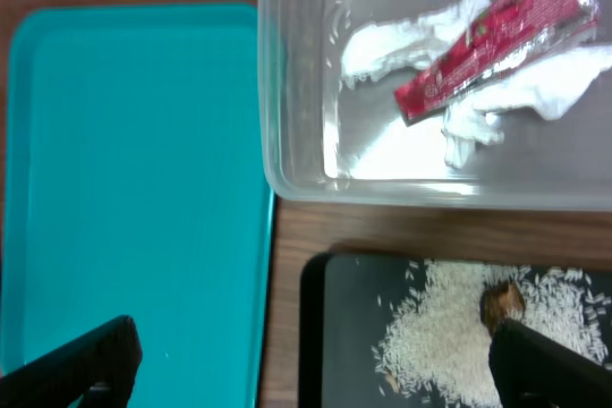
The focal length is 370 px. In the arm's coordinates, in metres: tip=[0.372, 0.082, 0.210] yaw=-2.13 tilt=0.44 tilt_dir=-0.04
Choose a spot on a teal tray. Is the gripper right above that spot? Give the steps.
Teal tray: pixel (141, 196)
Spot straight below the gripper: (375, 233)
Error right in the picture ~ -0.227 m
Error up in the picture ~ 0.028 m
Picture right, in the arm's axes = (cos(yaw), sin(yaw)) = (cos(-2.13), sin(-2.13)) = (-0.531, -0.848)
Picture up, in the arm's axes = (-sin(yaw), cos(yaw)) = (0.848, -0.531)
Move = error right * picture right + error up * picture up = -0.227 * (-0.531, -0.848) + 0.028 * (0.848, -0.531) = (0.144, 0.178) m
Target = tip + move = (0.372, 0.082) + (0.144, 0.178) = (0.516, 0.260) m
Distance to move = sqrt(0.144**2 + 0.178**2) = 0.229 m
Lined up (within 0.02 m)? 0.229 >= 0.02, so no
